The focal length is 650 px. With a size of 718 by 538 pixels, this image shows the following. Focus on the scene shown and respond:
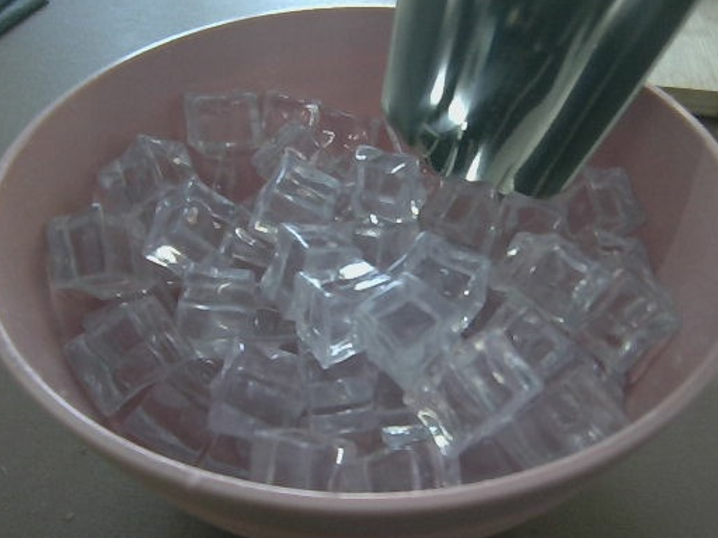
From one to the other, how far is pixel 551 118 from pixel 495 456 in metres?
0.096

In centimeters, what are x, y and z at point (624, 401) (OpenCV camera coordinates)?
(7.0, 3.5, 17.0)

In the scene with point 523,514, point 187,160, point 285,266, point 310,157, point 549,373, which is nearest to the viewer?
point 523,514

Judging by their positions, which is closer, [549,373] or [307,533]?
[307,533]

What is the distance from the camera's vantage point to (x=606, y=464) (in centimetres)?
11.9

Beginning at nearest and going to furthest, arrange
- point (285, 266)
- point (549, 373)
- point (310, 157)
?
point (549, 373) → point (285, 266) → point (310, 157)

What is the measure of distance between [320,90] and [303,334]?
0.120 metres

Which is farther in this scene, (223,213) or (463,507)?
(223,213)

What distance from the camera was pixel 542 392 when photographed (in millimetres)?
162

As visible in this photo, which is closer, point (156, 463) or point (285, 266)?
point (156, 463)

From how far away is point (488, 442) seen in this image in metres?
0.157

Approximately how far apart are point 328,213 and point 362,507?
119 millimetres

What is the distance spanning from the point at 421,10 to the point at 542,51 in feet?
0.116

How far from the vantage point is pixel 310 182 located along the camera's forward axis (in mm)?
221

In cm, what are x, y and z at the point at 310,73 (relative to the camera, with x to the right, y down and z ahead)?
(-1.9, -7.6, 25.6)

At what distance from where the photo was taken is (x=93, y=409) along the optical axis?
0.543ft

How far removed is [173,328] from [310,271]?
0.042 meters

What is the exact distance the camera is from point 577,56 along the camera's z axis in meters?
0.172

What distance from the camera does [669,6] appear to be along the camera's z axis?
0.535 feet

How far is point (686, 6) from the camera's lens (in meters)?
0.165

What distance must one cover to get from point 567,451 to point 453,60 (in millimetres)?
109

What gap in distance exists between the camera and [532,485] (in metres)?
0.115

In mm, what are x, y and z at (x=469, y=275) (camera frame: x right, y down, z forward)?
(31, 2, 182)
